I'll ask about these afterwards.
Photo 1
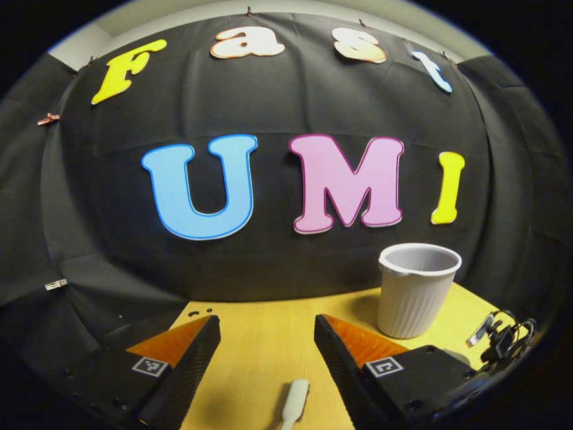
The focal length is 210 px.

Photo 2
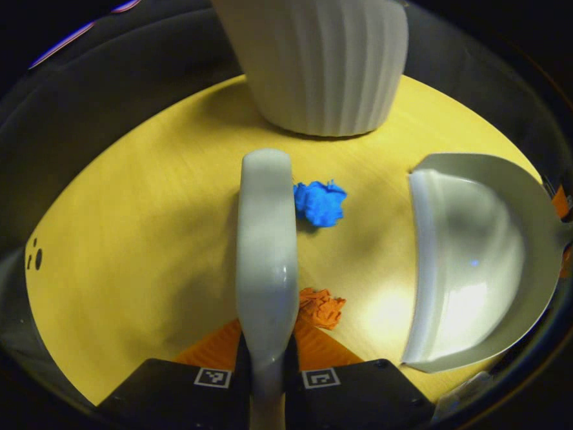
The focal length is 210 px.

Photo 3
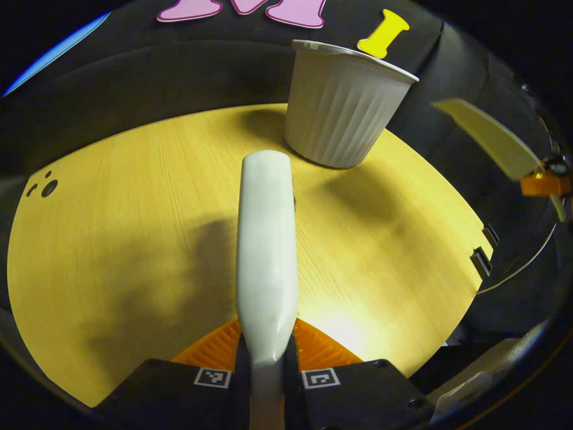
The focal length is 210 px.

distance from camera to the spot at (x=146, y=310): 15 cm
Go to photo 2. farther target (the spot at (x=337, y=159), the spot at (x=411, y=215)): the spot at (x=337, y=159)
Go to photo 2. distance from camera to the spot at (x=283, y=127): 21 cm
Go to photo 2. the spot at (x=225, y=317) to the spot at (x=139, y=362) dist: 13 cm
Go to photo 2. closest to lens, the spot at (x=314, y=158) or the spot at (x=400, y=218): the spot at (x=400, y=218)
